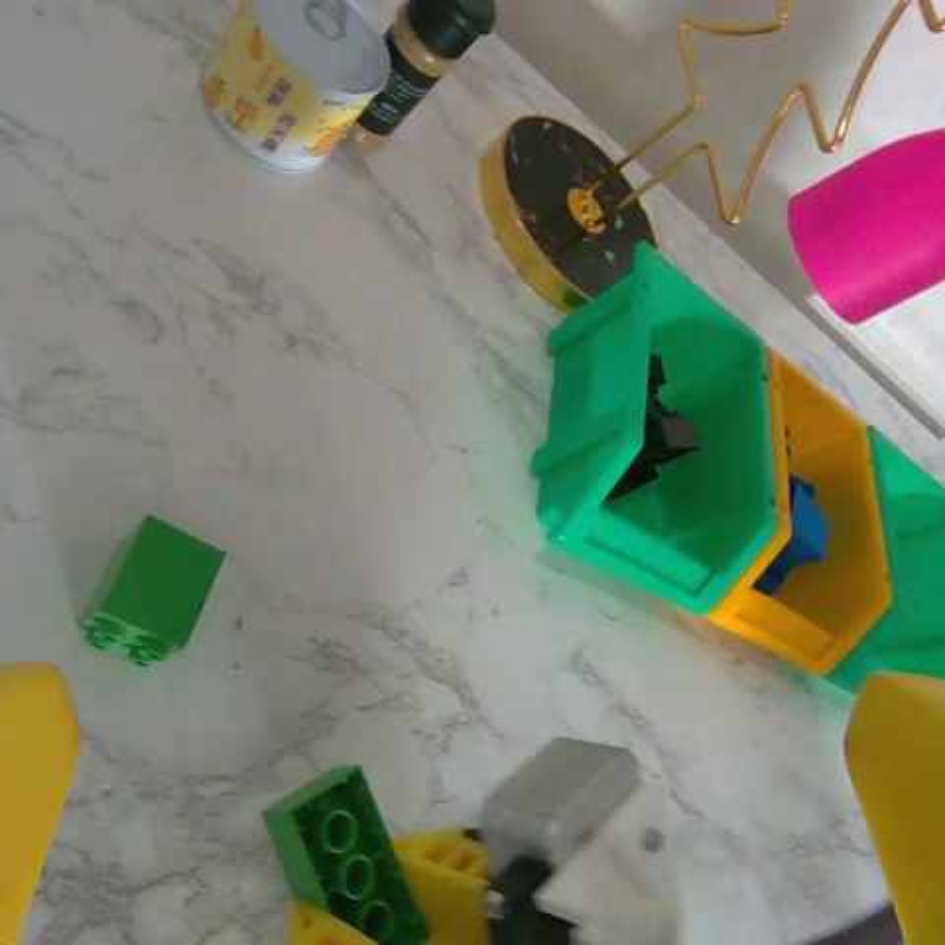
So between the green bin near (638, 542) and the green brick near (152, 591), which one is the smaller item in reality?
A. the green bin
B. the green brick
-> B
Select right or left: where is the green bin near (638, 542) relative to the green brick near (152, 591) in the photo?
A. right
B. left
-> A
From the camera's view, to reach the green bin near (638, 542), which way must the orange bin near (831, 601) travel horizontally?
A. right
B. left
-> B
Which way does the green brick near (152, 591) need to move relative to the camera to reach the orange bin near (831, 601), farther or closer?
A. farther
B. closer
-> A
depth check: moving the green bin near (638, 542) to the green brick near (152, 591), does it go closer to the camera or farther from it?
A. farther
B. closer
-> B
